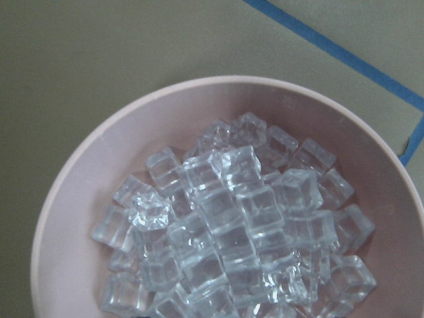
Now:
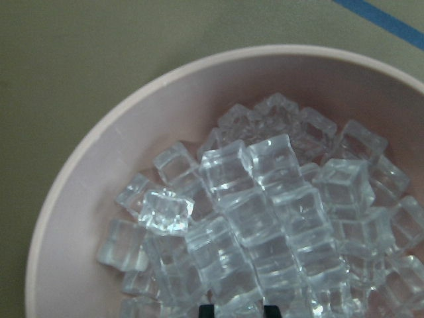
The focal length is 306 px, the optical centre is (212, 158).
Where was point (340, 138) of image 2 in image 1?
[298, 152]
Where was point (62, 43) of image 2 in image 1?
[80, 58]
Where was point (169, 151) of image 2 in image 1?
[160, 154]
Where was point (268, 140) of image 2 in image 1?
[238, 150]
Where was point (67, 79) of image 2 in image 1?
[81, 89]
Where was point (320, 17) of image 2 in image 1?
[296, 53]
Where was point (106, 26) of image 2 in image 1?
[118, 48]
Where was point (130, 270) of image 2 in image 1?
[117, 249]
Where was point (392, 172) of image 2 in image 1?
[340, 184]
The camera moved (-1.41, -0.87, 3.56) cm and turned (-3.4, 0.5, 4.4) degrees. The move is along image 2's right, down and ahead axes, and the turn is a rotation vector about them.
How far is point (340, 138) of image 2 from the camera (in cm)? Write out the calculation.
Same point in image 1: (298, 152)
Lens distortion: small
Corrected for the turn = (298, 152) rotated by (3.4, -0.5, -4.4) degrees = (294, 127)
Shift in x = 294 - 340 = -46 px
Pixels from centre = 294 - 212 = 82 px
Depth = (focal length * move right - pixels from centre * move ahead) / shift = (306 * (-1.41) - 82 * 3.56) / (-46) = (-431.46 - 291.92) / (-46) = -723.38 / (-46) = 15.7 cm
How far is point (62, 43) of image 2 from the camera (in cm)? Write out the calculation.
Same point in image 1: (80, 58)
Lens distortion: small
Corrected for the turn = (80, 58) rotated by (3.4, -0.5, -4.4) degrees = (66, 48)
Shift in y = 48 - 43 = 5 px, too small to triangulate
Estimated depth: about 20.2 cm
